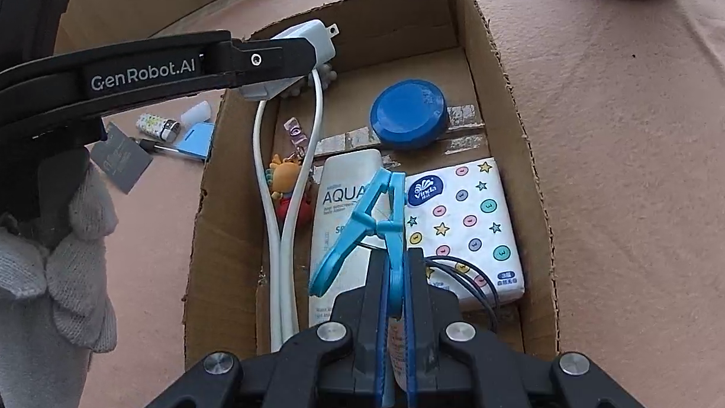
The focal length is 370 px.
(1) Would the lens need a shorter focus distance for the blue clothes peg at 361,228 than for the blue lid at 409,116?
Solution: yes
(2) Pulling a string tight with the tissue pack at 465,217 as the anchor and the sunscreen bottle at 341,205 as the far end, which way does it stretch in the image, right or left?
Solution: left
